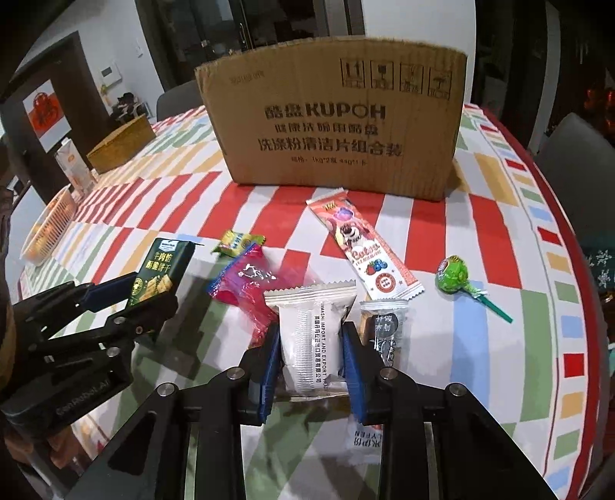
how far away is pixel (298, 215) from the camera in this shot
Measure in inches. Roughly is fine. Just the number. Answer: 9
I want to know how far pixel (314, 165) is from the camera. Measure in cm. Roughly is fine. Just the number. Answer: 22
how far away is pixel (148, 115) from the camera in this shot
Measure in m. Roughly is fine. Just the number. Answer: 1.43
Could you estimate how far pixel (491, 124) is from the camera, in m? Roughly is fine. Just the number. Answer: 0.33
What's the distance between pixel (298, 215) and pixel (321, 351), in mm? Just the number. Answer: 153
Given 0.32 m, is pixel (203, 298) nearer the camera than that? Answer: Yes
